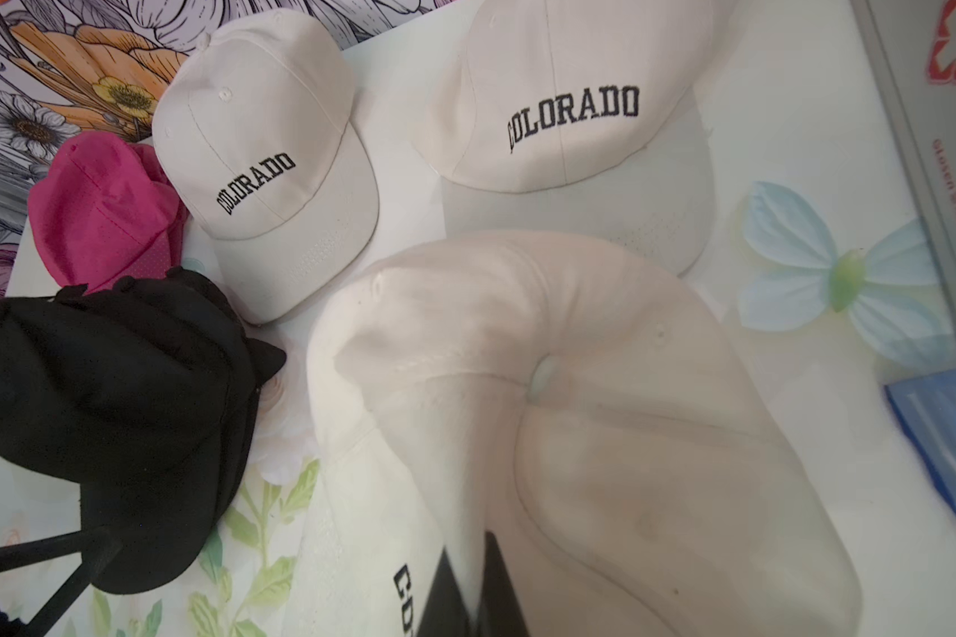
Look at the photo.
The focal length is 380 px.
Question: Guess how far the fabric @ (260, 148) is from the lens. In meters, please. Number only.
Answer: 0.296

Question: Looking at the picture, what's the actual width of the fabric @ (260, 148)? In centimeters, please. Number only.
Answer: 16.4

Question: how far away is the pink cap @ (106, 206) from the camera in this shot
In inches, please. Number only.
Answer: 14.6

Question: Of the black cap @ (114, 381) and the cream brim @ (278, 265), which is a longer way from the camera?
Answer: cream brim

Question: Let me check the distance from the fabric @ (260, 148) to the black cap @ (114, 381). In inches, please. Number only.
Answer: 7.2

